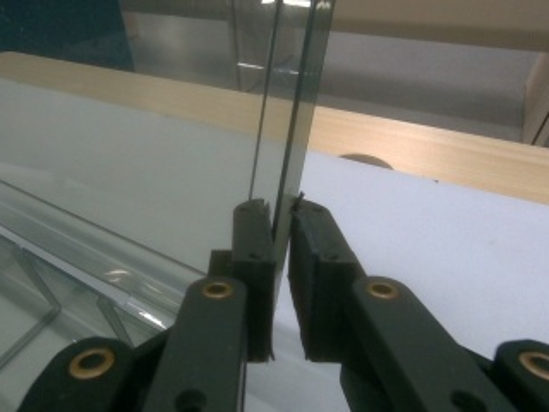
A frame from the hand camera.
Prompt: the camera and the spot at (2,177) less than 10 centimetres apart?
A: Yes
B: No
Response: B: No

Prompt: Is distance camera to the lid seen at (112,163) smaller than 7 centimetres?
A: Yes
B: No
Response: B: No

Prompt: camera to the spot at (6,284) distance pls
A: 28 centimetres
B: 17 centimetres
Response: B: 17 centimetres

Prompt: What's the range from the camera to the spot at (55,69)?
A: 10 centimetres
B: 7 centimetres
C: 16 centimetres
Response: C: 16 centimetres

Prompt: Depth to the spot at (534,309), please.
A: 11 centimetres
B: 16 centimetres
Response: B: 16 centimetres

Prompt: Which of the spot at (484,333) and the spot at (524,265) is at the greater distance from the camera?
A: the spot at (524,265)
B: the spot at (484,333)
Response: A: the spot at (524,265)

